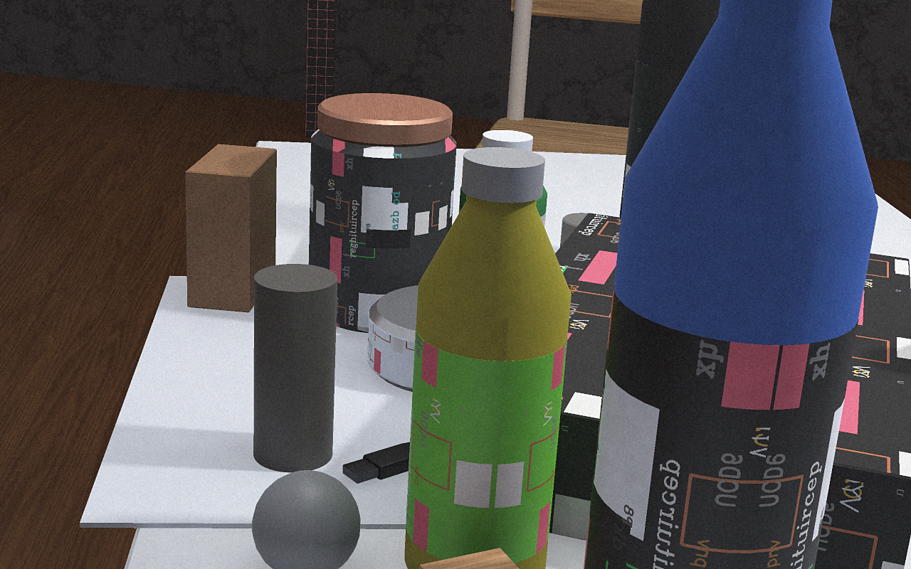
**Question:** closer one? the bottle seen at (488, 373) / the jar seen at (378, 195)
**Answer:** the bottle

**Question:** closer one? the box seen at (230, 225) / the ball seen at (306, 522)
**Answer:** the ball

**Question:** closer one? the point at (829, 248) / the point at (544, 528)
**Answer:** the point at (829, 248)

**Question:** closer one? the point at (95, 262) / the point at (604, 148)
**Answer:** the point at (604, 148)

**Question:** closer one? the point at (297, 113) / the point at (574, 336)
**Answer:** the point at (574, 336)

